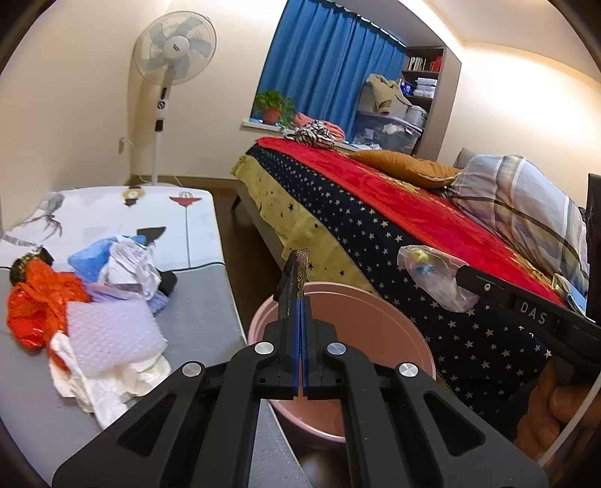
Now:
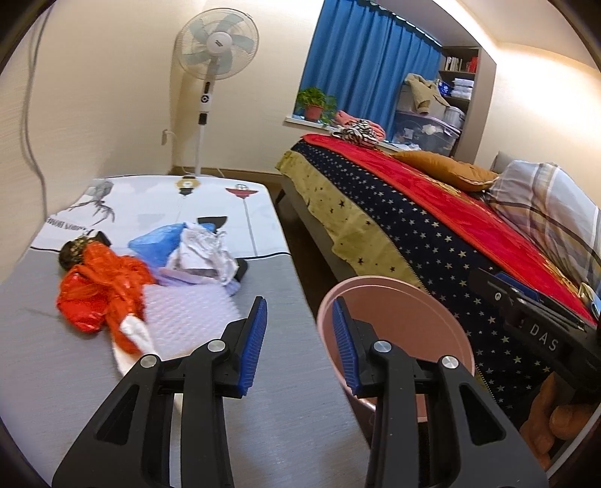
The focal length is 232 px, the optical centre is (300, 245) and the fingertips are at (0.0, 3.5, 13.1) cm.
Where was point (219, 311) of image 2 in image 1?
[139, 327]
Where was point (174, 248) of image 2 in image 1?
[105, 263]
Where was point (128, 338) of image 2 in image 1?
[57, 355]
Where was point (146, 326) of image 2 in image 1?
[70, 342]
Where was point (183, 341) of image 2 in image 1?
[101, 358]
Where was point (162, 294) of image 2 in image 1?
[83, 311]
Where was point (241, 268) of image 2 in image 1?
[167, 281]
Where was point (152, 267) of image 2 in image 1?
[87, 283]
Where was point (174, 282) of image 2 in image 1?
[104, 298]
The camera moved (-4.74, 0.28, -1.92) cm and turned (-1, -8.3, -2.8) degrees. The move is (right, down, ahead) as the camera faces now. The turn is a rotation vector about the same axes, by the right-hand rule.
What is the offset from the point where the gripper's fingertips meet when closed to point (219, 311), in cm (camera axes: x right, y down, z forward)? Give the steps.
Same point in image 1: (139, 327)
Lens distortion: too large to triangulate
Estimated depth ≈ 19.8 cm
Right of the camera ≈ -7.4 cm
Down from the camera ≈ 6.0 cm
From the fingertips = (right, down, depth) - fingertips = (-7.4, 6.0, 19.8) - (0.0, 3.5, 13.1) = (-7.4, 2.5, 6.7) cm
Between the fingers? no
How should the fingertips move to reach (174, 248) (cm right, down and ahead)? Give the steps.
Same point in image 1: (105, 263)
Lens distortion: too large to triangulate
Estimated depth ≈ 25.9 cm
Right of the camera ≈ -15.7 cm
Down from the camera ≈ 0.4 cm
From the fingertips = (right, down, depth) - fingertips = (-15.7, 0.4, 25.9) - (0.0, 3.5, 13.1) = (-15.7, -3.1, 12.8) cm
Between the fingers? no
